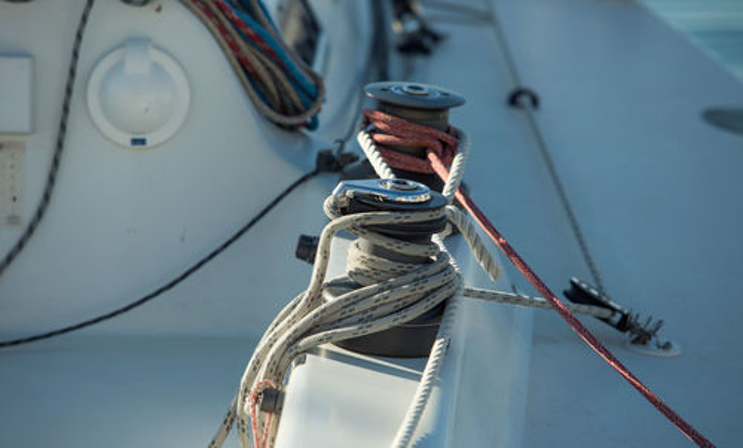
<question>The braided line located at (547,290) width? Use m.</question>
<answer>0.01</answer>
<question>In this picture, how far from the camera is the deck hardware located at (410,232)? Use m.</question>
<answer>1.48</answer>
<question>How far off is the deck cleat from whoever took this picture? Use m.</question>
<answer>1.96</answer>
<question>Estimate the actual length of the deck hardware located at (410,232). Use m.</question>
<answer>0.19</answer>
<question>Let me check the distance from the deck cleat located at (624,320) to the braided line located at (547,290). Use m.</question>
<answer>0.37</answer>
